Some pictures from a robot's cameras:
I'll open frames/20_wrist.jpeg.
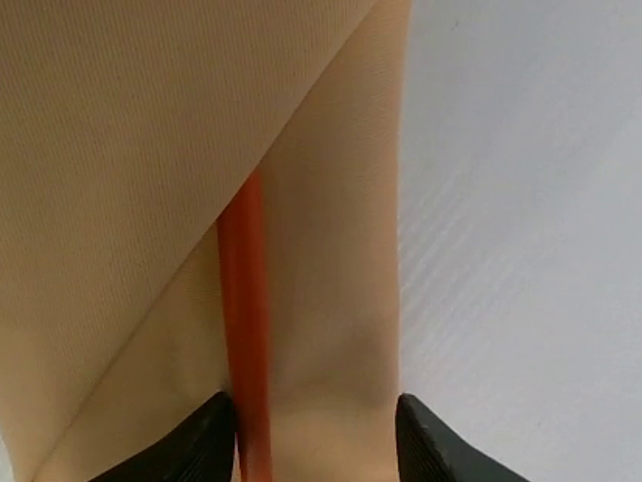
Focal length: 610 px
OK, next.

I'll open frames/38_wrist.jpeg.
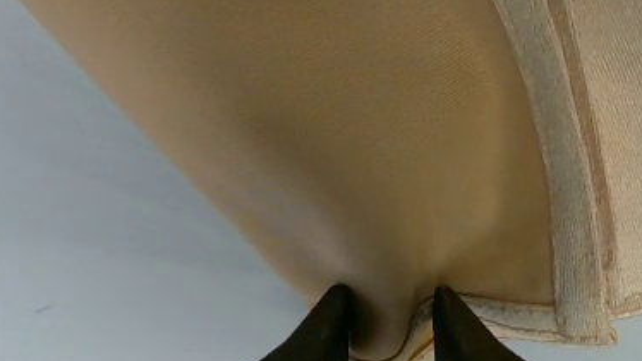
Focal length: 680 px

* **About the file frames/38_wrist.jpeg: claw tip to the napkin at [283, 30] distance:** 2.6 inches.
